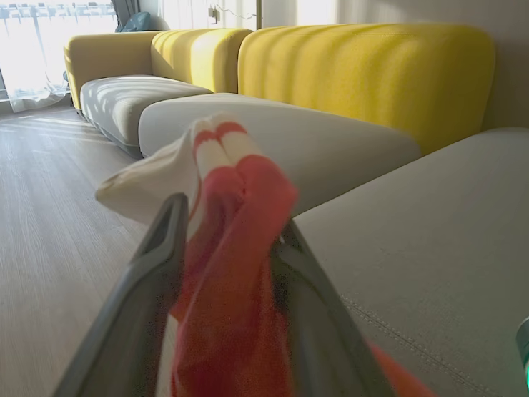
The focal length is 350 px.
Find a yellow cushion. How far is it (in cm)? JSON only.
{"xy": [398, 76], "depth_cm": 118.7}
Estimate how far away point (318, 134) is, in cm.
110.7
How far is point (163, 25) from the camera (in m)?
3.355
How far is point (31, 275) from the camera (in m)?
1.102
